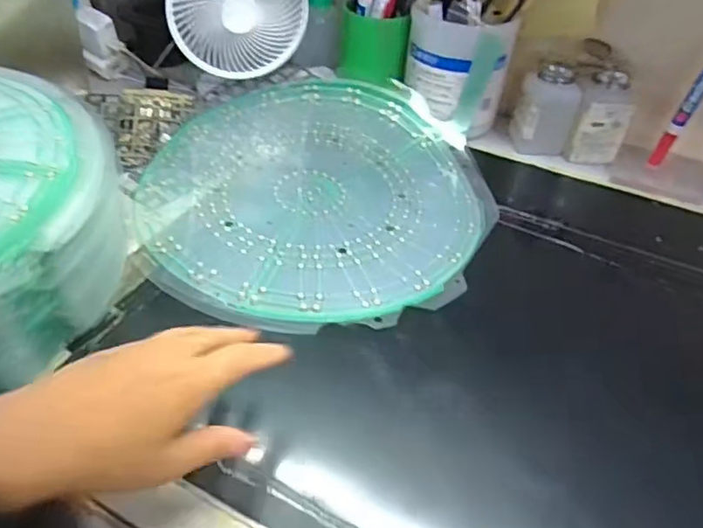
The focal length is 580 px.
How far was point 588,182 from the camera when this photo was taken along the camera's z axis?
658 mm

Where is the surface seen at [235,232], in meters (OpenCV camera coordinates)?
(-0.108, -0.029, 0.528)

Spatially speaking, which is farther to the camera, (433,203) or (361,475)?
(433,203)

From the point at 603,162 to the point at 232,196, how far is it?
16.44 inches

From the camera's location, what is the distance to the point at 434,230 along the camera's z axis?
0.559 meters

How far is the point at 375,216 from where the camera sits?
22.29 inches

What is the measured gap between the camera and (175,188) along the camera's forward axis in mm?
576

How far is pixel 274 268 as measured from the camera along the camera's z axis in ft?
1.631

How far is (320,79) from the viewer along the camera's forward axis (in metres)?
0.693

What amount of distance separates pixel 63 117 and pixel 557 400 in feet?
1.432

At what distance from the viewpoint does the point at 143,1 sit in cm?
72.8

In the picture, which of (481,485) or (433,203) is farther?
(433,203)

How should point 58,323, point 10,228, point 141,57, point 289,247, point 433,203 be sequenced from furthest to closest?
point 141,57, point 433,203, point 289,247, point 58,323, point 10,228

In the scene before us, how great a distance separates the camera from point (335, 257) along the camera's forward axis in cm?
51.6

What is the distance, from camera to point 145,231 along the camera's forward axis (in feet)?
1.690

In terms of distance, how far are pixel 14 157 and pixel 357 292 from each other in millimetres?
282

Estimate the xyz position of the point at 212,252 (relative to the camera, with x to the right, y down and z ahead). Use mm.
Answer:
(-123, -10, 504)

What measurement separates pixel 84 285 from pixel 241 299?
120mm

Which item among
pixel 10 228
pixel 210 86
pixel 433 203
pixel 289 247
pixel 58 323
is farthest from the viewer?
pixel 210 86

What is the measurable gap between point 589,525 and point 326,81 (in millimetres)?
530

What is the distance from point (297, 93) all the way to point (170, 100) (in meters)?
0.148

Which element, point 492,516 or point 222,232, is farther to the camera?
point 222,232

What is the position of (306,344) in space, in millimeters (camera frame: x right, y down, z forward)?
(-34, 61, 434)
